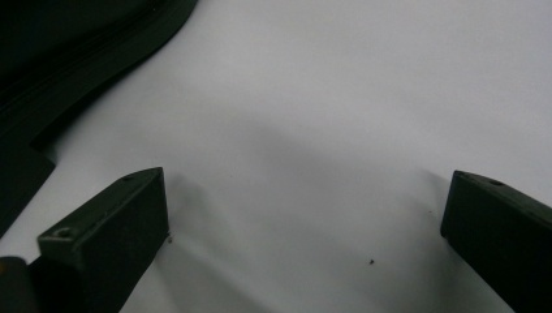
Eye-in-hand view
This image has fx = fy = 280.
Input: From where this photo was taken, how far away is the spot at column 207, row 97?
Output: Roughly 165 millimeters.
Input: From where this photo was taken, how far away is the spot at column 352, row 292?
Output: Roughly 118 millimeters.
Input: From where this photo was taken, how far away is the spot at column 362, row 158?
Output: Roughly 144 millimeters.
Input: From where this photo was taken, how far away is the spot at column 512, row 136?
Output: Roughly 145 millimeters.
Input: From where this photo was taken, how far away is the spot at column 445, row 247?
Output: Roughly 102 millimeters.
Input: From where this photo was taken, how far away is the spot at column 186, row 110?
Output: Roughly 162 millimeters.
